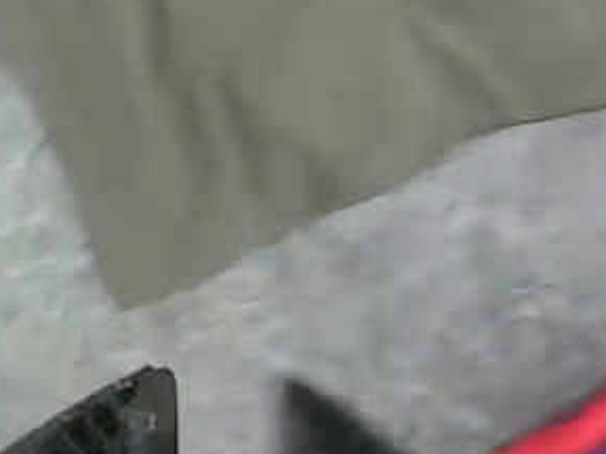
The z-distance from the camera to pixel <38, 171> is 222 mm.
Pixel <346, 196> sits 242 mm from the camera.
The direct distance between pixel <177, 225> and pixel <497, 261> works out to 87 mm.
